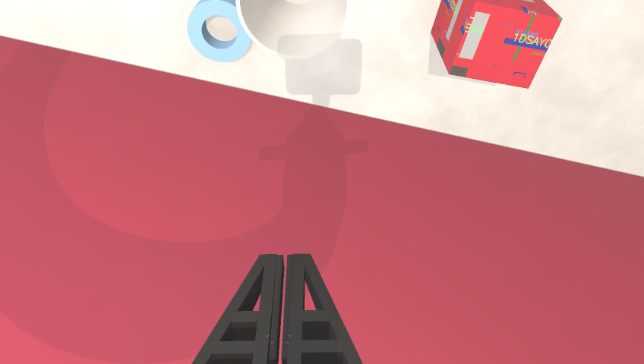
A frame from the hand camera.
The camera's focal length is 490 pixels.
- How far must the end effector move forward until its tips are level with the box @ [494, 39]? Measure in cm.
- I'd say 26.9cm.
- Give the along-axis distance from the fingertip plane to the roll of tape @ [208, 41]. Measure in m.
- Estimated 0.349m.
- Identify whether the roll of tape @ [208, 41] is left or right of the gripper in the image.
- Easy: left.
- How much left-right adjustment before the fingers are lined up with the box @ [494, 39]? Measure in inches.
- Just about 5.7in right.
